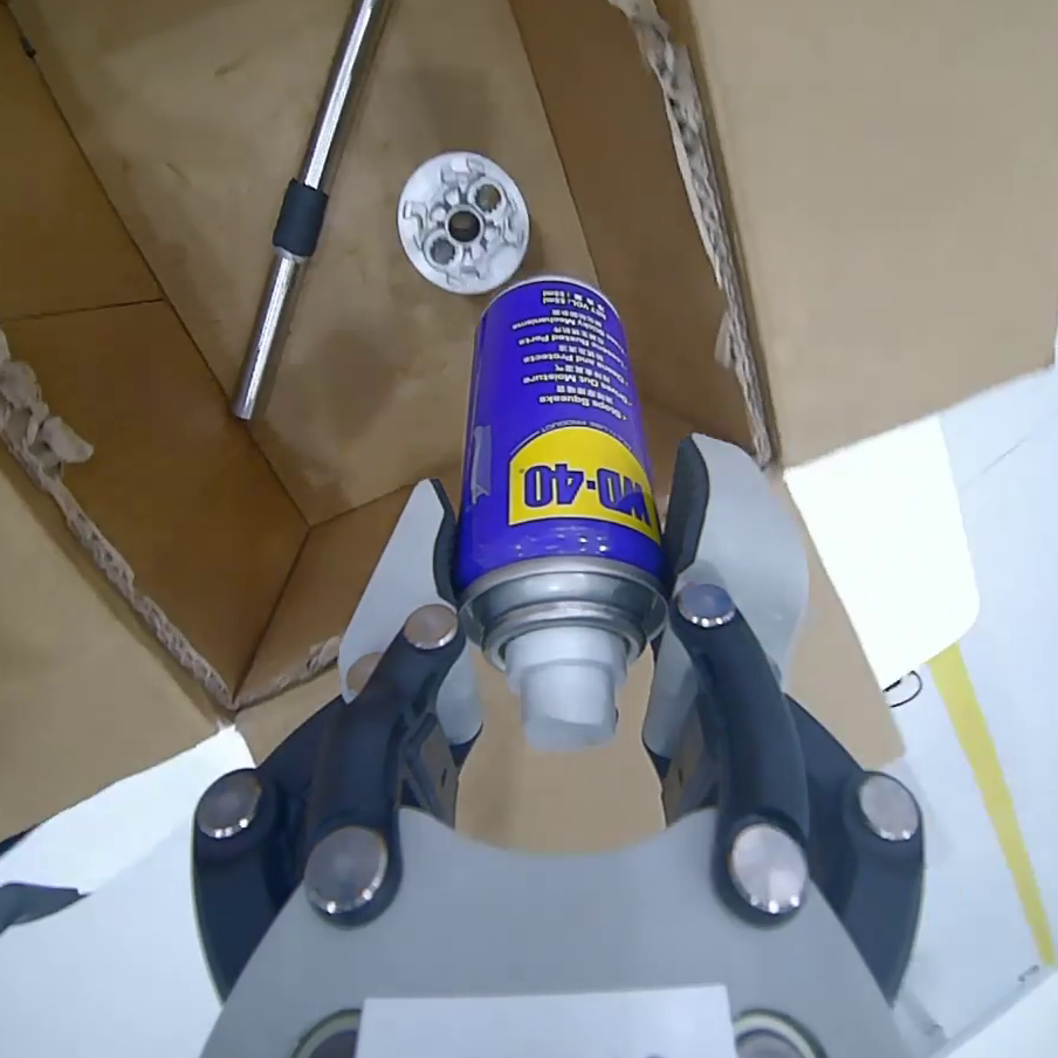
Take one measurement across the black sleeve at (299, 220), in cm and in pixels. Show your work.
Physical size ~ 3.5 cm
Opposite edges: (290, 254), (310, 186)
Size in pixels = sqrt((310 - 290)**2 + (254 - 186)**2) = 71 px
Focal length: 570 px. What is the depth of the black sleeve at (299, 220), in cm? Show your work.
Distance from the camera = focal length * physical size / size in pixels = 570 * 3.5 / 71 = 28.1 cm
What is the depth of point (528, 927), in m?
0.06
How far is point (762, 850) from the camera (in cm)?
6.1
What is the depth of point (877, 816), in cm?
6.7
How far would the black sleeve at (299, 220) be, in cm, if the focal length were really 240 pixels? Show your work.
Distance from the camera = focal length * physical size / size in pixels = 240 * 3.5 / 71 = 11.8 cm
